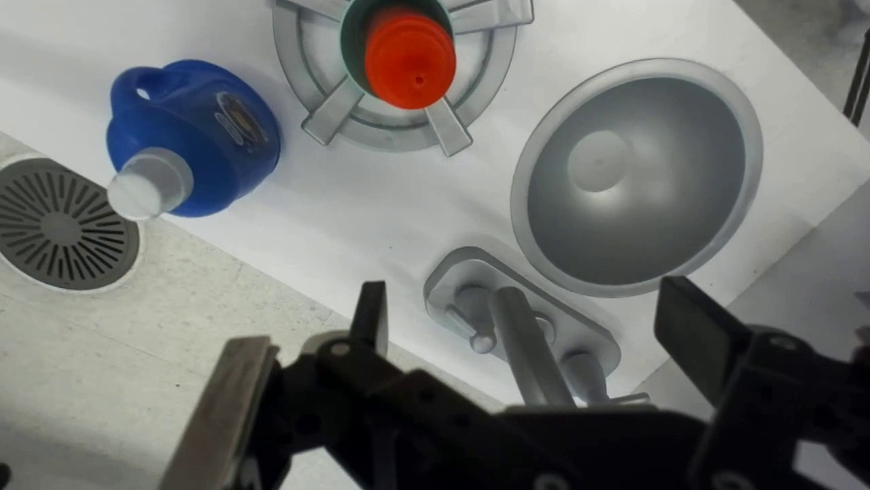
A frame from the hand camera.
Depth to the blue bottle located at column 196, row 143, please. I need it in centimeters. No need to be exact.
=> 23 centimeters
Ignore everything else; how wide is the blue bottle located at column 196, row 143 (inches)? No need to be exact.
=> 4 inches
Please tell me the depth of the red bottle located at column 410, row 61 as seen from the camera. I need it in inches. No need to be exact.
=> 9 inches
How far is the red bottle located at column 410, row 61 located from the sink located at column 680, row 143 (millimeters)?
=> 215 millimeters
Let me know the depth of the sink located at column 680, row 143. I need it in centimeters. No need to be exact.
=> 34 centimeters
